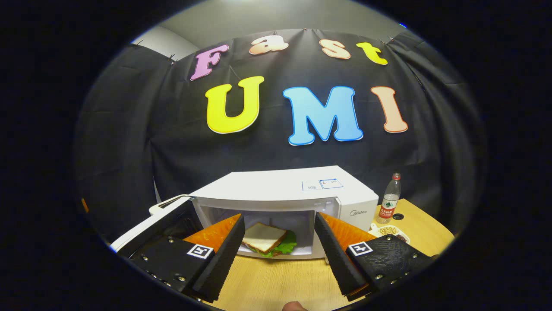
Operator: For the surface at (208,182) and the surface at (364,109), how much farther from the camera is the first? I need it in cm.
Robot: 10.7 centimetres
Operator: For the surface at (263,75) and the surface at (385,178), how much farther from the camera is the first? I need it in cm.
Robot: 7.8 centimetres
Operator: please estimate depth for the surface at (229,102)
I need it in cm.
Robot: 60.2 centimetres
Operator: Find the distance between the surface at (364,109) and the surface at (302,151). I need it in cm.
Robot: 38.3 centimetres
